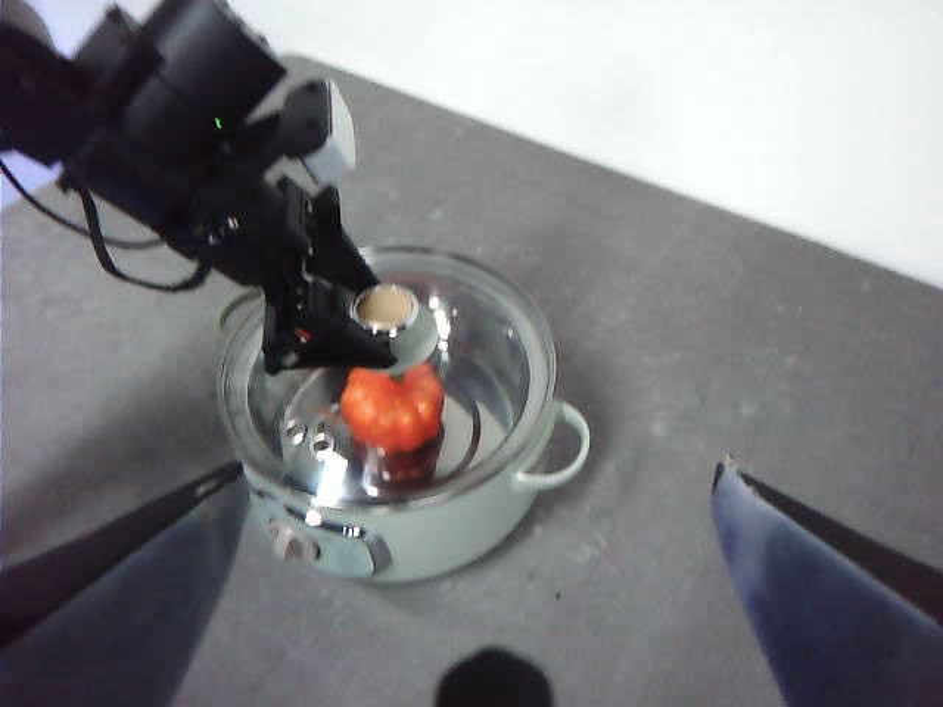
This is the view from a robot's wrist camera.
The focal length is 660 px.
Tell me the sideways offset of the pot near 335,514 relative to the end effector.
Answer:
91 mm to the left
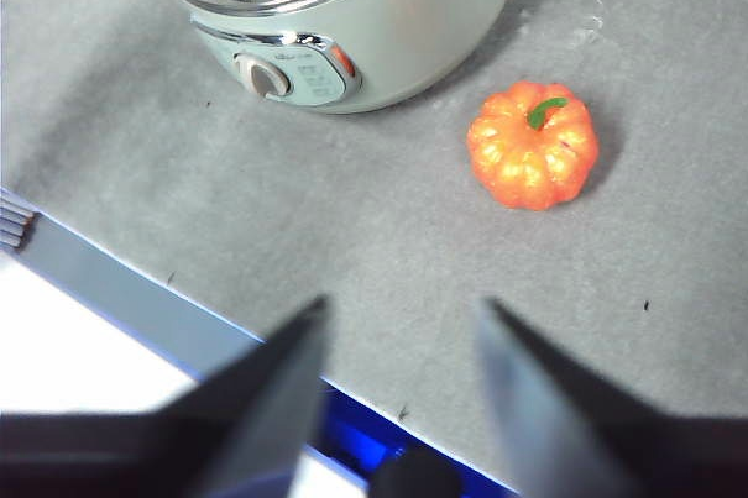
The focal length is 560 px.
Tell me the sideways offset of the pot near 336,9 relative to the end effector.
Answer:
39 mm to the left
